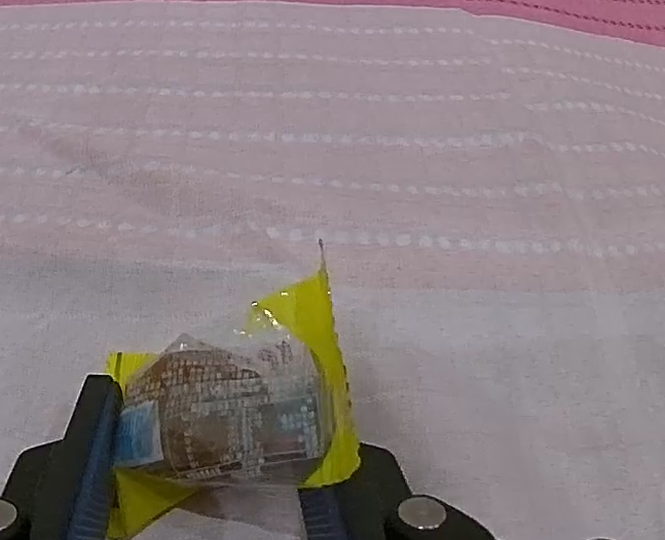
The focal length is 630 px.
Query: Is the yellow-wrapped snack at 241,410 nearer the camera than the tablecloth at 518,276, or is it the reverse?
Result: The yellow-wrapped snack.
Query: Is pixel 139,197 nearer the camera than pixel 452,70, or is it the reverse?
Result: Pixel 139,197.
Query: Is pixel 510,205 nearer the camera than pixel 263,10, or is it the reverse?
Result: Pixel 510,205.
